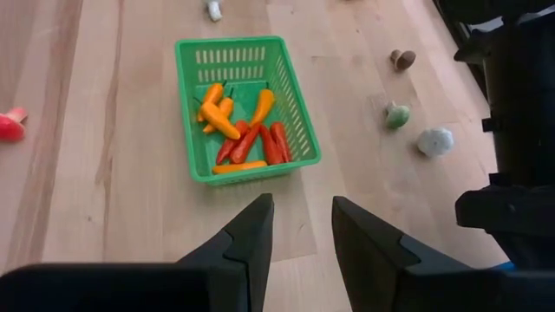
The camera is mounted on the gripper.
If this photo were rotated 180 degrees, which side would the small mushroom located at column 397, row 112 be on, right or left? Answer: left
A vertical partition drawn in the image halfway between the white bulb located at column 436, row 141 and the red mushroom located at column 12, row 129 splits the picture in two. Which part holds the white bulb: right or left? Answer: right
If you had to point to where the red mushroom located at column 12, row 129 is, would you point right or left of centre? Answer: left
Measuring sideways from the white bulb, which edge of the frame, left or right, could a ruler reach only in the longest distance? Answer: left
